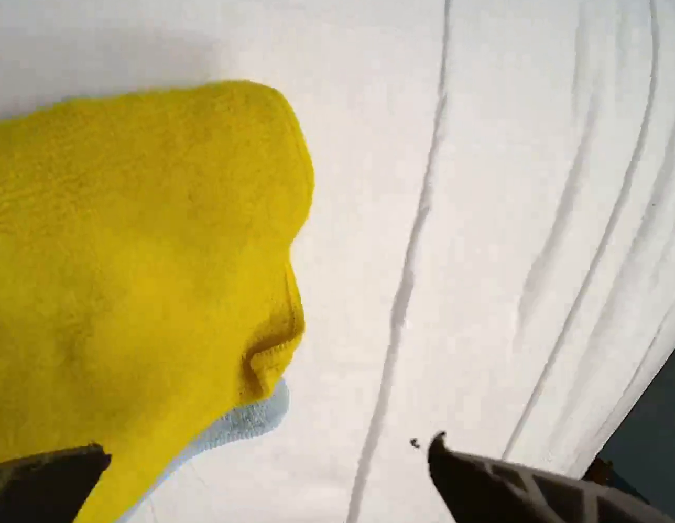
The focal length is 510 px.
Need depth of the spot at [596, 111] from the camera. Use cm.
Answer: 33.0cm.
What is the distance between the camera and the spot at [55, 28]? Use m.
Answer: 0.130m.
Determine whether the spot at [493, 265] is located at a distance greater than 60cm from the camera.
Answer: No.
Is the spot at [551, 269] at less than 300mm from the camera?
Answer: No.
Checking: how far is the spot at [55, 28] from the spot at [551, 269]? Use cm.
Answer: 36.1cm.
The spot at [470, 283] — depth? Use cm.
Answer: 32.1cm.
